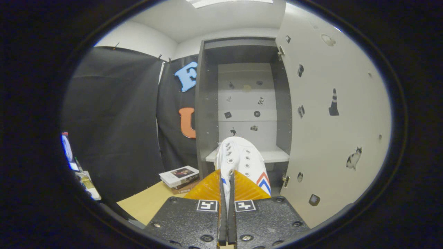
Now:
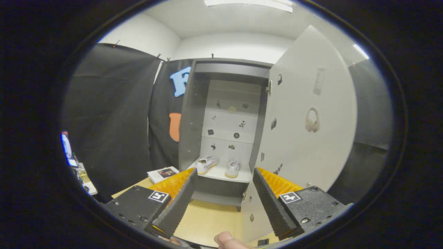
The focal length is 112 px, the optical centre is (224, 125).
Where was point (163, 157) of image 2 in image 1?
[176, 157]
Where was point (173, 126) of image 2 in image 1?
[185, 122]
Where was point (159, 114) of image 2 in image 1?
[167, 113]
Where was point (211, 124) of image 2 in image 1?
[227, 106]
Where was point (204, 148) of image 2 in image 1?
[223, 135]
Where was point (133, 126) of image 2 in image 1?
[141, 126]
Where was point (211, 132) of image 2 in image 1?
[228, 115]
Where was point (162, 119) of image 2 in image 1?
[172, 117]
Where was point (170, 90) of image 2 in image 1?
[177, 87]
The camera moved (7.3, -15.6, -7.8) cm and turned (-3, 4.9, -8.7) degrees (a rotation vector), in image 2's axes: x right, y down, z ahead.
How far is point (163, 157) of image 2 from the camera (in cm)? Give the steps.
In image 1: (176, 157)
Lens distortion: too large to triangulate
Estimated depth ≈ 97.7 cm
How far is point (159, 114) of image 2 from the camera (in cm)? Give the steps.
In image 1: (167, 113)
Lens distortion: too large to triangulate
Estimated depth ≈ 96.2 cm
